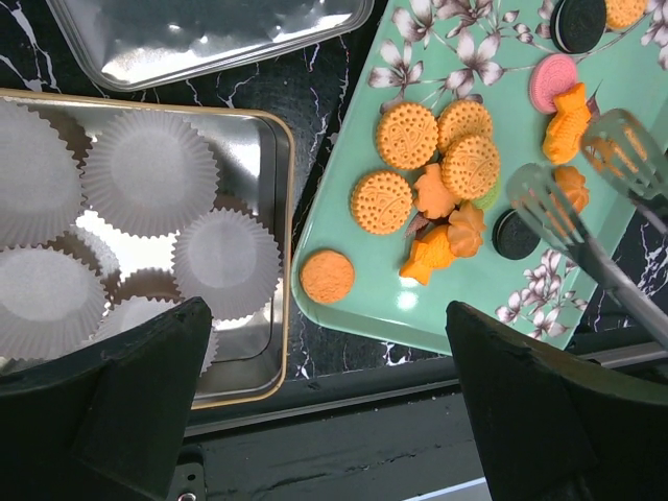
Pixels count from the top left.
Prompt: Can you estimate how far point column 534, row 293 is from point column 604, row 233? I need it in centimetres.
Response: approximately 9.3 centimetres

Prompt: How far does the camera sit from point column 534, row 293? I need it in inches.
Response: approximately 15.6 inches

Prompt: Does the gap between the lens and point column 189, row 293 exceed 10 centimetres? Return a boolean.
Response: true

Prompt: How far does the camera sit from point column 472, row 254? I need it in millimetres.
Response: approximately 326 millimetres

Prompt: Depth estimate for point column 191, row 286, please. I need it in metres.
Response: approximately 0.260 metres

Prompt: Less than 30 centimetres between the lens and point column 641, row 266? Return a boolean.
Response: false

